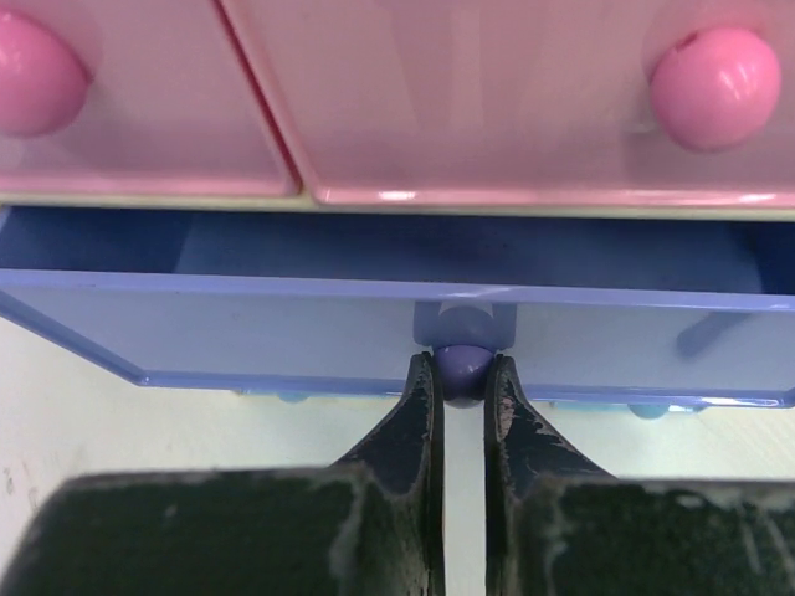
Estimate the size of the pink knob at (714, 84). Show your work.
Physical span ≈ 1.8 cm
Endpoints: (684, 39), (748, 136)
Apparent span = √((748 - 684)² + (136 - 39)²) = 116 px
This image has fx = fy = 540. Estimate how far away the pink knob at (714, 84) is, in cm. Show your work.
Depth = focal length × physical span / apparent span = 540 × 1.8 / 116 = 8.4 cm
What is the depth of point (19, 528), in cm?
23.6
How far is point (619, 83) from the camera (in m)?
0.090
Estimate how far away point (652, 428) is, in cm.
25.8
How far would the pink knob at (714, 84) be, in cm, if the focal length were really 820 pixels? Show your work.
Depth = focal length × physical span / apparent span = 820 × 1.8 / 116 = 12.7 cm
